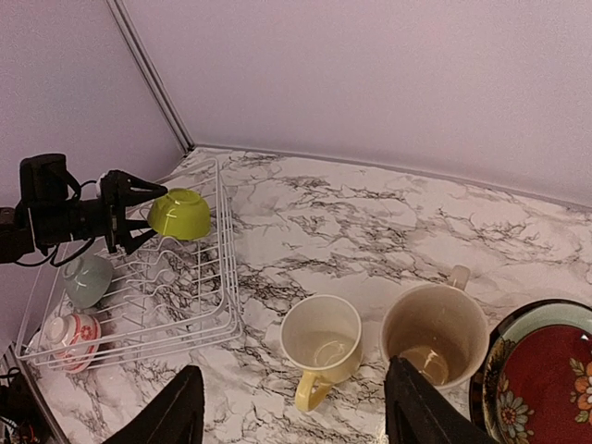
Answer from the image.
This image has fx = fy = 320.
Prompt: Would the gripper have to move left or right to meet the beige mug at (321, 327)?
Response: right

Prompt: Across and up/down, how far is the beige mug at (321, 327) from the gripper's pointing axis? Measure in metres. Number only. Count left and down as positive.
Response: [-0.038, 0.175]

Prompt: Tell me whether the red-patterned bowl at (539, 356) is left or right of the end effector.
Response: right

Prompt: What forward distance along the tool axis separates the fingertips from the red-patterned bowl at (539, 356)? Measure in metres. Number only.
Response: 0.092

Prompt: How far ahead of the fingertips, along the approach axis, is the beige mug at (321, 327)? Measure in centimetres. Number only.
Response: 19.7

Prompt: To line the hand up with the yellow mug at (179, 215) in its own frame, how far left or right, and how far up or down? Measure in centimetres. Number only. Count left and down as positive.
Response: [17.1, 11.9]

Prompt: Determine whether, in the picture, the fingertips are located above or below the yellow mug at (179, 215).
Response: below

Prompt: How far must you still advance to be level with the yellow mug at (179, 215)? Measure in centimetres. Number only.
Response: 38.2

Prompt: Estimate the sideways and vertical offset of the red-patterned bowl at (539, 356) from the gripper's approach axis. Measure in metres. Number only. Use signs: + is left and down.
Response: [-0.266, 0.149]

